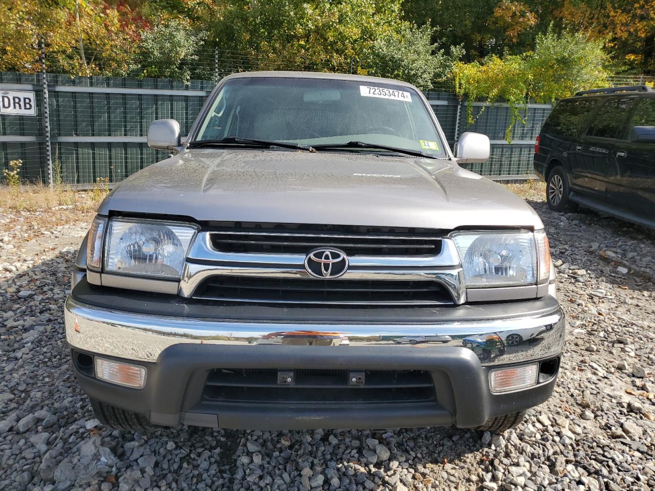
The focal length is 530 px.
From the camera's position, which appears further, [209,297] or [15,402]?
[15,402]

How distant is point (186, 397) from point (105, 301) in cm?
48

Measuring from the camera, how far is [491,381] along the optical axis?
204cm

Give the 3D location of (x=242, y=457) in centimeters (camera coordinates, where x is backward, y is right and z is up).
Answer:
(-248, -40, -100)

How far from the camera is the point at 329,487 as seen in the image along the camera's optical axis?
236cm

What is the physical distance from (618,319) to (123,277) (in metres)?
4.09

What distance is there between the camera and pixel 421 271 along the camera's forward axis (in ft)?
6.72

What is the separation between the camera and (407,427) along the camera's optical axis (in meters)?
2.01

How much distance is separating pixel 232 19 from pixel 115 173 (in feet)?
25.3

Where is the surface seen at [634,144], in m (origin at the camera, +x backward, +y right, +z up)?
(-6.82, 3.96, 1.30)

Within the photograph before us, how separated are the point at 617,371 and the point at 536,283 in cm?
188

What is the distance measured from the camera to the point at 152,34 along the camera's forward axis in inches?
520

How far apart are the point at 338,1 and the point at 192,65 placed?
4.13 meters

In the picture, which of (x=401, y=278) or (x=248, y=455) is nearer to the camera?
(x=401, y=278)

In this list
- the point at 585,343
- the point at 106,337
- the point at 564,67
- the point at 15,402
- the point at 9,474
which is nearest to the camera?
the point at 106,337

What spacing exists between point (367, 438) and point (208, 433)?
80 cm

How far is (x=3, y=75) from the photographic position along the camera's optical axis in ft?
29.5

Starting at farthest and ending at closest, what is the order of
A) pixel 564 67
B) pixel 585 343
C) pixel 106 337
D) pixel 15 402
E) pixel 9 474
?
pixel 564 67
pixel 585 343
pixel 15 402
pixel 9 474
pixel 106 337

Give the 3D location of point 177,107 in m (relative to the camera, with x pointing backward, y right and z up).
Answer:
(-10.35, -2.94, 2.71)

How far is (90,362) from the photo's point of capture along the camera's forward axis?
2.10 meters

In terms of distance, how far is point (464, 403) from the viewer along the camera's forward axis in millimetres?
1991

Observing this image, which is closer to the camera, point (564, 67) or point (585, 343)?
point (585, 343)

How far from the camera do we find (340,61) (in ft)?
41.6
